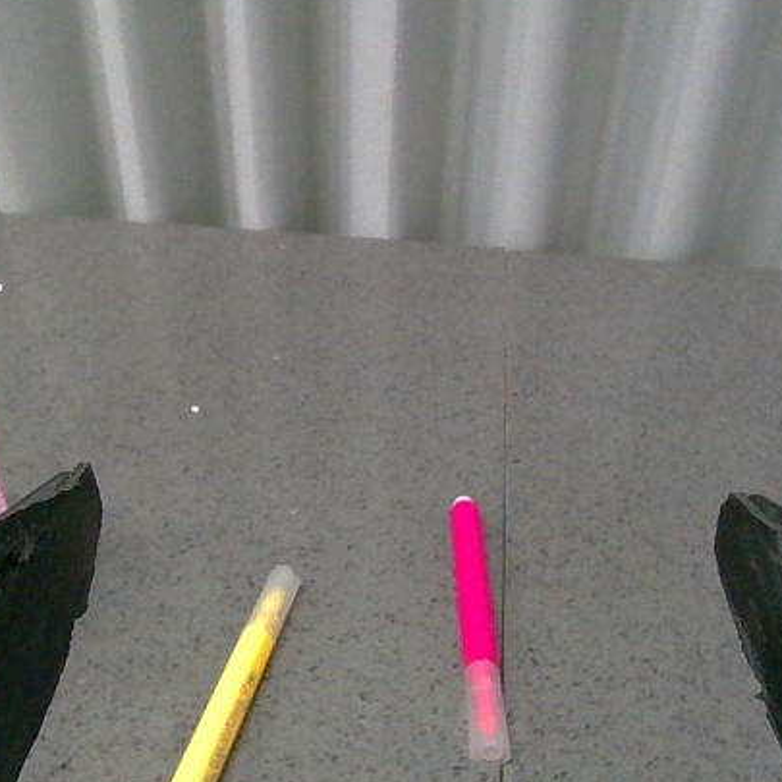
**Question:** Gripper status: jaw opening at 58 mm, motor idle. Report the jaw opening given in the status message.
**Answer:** 58 mm

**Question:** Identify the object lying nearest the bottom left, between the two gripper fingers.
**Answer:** It is a yellow marker pen with a translucent cap.

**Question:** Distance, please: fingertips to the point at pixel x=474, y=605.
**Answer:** 27.0 centimeters

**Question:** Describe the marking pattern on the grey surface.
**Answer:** small dark speckles

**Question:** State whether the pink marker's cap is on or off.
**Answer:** on

